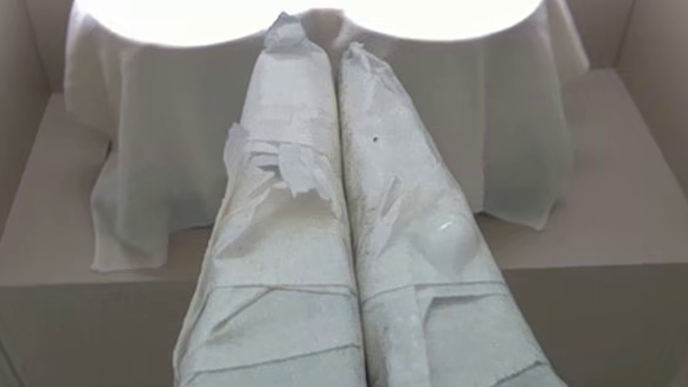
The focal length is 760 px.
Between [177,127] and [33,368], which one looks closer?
[177,127]

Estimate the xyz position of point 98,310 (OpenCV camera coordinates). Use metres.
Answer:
(-0.289, 0.137, 0.892)

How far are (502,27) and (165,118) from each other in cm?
35.7

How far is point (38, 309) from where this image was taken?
2.892ft

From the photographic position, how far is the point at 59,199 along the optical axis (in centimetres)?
93.3

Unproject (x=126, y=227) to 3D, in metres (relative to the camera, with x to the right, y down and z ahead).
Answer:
(-0.249, 0.039, 0.859)

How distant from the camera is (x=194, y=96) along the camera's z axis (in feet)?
2.583

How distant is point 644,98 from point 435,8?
398 mm

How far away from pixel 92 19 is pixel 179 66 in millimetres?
115

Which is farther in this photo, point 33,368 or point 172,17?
point 33,368

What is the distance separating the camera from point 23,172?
0.960m

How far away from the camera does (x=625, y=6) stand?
1055mm

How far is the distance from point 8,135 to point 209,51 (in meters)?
0.329

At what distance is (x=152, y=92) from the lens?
78.4 cm

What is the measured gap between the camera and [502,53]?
2.536 feet

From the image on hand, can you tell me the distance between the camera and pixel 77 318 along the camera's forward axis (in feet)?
2.955

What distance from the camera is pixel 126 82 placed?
77.9cm

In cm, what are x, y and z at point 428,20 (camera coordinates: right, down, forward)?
(8.1, -17.3, 76.7)

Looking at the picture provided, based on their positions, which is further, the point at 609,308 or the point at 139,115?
the point at 609,308

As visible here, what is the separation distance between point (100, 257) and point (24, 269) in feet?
0.293

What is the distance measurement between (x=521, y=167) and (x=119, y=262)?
462 mm
